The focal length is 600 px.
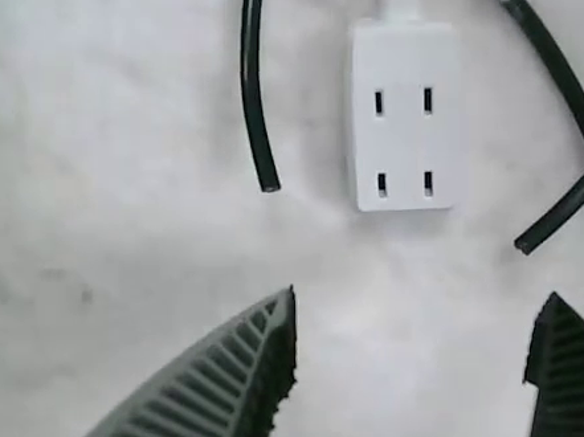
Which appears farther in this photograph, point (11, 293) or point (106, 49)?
point (11, 293)

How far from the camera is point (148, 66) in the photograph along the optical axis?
6.77 inches

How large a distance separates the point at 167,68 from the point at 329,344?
0.327ft

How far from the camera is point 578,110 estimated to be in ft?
0.510

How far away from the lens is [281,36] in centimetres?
16.4

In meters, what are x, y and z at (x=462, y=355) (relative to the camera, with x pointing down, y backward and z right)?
(0.044, -0.192, 0.055)

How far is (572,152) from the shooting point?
16.6 centimetres

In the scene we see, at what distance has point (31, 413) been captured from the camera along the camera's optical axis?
0.220 metres

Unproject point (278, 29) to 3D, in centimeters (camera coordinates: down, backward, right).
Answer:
(-5.2, -16.4, -0.4)

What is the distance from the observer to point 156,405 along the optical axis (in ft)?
0.308

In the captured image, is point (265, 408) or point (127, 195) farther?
point (127, 195)

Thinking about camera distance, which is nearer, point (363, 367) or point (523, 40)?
point (523, 40)

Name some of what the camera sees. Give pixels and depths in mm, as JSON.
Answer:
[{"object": "outlet socket", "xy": [404, 118], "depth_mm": 162}]

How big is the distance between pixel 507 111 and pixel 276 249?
80 millimetres

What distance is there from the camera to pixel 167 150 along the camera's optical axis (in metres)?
0.180

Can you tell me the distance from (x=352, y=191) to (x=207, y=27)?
62mm

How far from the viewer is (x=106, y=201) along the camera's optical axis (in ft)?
0.618

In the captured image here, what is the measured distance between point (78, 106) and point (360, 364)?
11.9 centimetres
